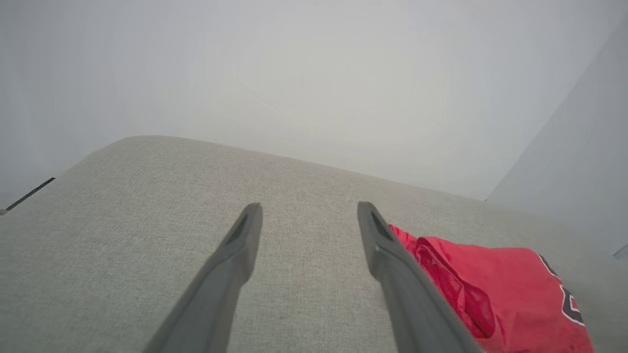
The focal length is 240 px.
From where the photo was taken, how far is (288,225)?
271 millimetres

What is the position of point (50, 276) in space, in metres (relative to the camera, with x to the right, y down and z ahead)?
(-0.220, 0.089, 0.187)

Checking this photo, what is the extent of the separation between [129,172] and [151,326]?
209 millimetres

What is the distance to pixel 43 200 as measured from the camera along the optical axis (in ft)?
0.83

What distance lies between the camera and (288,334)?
18.8 cm

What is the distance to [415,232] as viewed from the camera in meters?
0.30

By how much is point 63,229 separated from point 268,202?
0.674ft

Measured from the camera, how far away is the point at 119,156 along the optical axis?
33.5cm

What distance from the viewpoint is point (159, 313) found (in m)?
0.18

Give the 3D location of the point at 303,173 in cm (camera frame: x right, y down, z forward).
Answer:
(-1.3, 0.5, 36.2)

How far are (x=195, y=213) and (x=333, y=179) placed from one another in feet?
0.64

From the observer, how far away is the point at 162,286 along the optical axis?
0.20 meters

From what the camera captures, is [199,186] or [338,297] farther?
[199,186]

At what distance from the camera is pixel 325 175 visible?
0.37 m

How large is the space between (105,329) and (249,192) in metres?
0.18

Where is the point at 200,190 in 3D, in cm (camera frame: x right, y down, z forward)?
(-13.6, 2.5, 29.3)

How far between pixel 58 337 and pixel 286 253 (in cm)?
18.0

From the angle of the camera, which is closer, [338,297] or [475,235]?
[338,297]

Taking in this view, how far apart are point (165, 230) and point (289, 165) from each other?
18.9 centimetres

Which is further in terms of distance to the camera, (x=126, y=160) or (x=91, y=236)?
(x=126, y=160)

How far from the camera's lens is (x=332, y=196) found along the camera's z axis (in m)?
0.33
